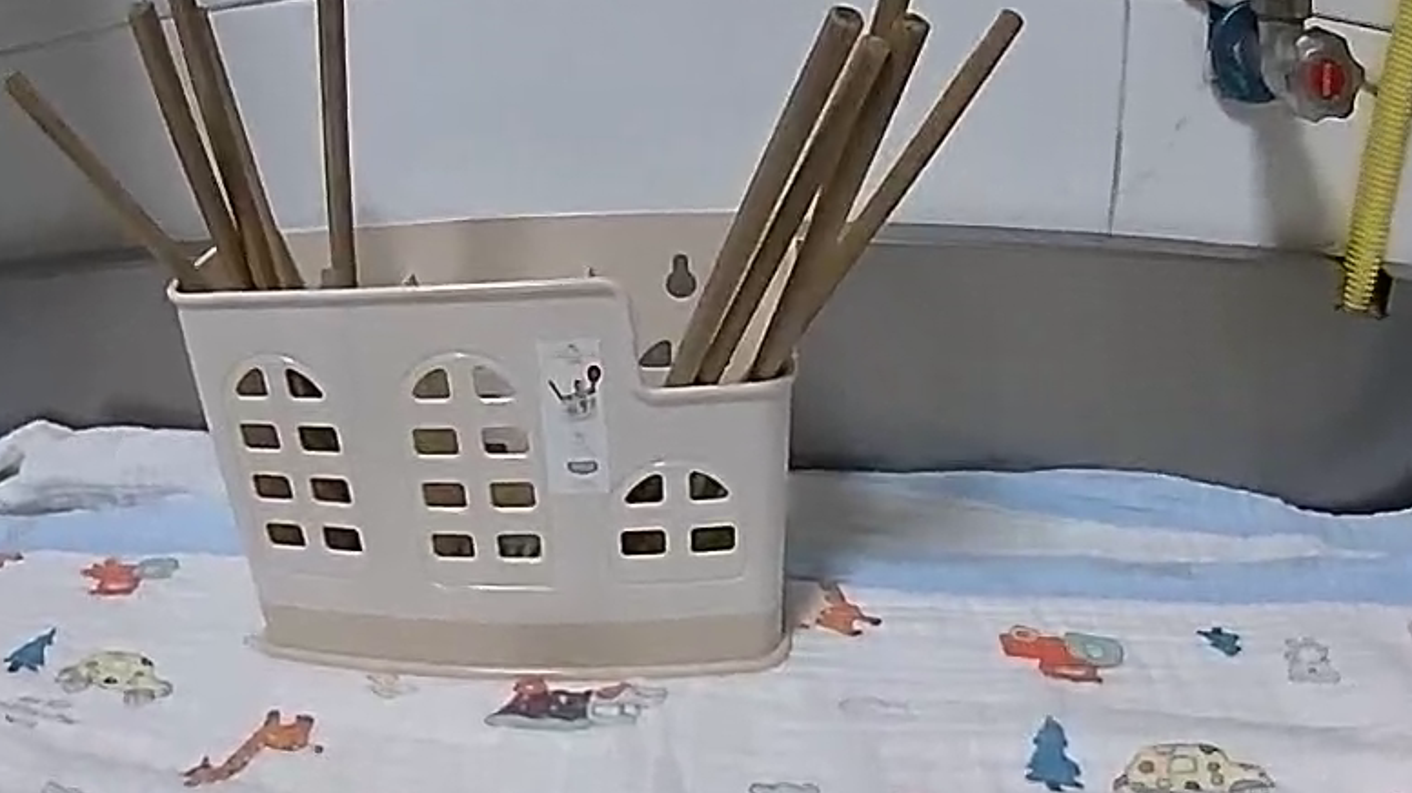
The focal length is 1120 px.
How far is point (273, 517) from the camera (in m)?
0.368
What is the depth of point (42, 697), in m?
0.377
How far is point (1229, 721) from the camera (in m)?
0.336
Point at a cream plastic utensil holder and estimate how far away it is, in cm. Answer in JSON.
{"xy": [463, 481], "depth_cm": 34.6}
